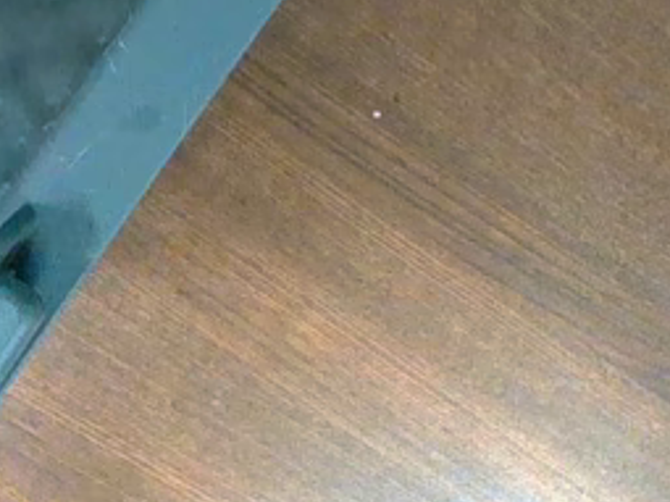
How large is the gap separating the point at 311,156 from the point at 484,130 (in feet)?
0.276

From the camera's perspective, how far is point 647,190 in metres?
0.414

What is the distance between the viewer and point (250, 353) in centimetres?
42.0

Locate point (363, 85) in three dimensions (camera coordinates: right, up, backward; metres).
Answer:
(0.014, 0.079, -0.399)

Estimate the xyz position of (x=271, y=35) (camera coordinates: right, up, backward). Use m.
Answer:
(-0.029, 0.101, -0.395)

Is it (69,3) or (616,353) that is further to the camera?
(616,353)

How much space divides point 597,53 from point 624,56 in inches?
0.52

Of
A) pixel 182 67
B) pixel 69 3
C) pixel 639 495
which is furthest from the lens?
pixel 639 495

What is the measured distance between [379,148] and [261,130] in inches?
2.23

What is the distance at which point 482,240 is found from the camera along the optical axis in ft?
1.361

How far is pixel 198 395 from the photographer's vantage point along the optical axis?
16.64 inches

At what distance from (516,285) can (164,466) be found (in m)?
0.194

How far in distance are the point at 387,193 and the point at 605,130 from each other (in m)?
0.111

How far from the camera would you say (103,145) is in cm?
22.9

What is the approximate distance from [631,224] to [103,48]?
0.858 ft

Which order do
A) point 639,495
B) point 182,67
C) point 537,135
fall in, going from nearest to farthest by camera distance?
point 182,67 → point 537,135 → point 639,495

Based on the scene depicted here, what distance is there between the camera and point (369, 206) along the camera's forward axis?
0.410m

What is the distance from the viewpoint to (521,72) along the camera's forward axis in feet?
1.316

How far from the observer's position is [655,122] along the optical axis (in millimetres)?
408

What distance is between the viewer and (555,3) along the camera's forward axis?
0.396 m

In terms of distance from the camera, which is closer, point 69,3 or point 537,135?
point 69,3

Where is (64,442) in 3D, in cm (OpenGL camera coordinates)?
(-13.0, -9.2, -42.4)

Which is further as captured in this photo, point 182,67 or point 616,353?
point 616,353
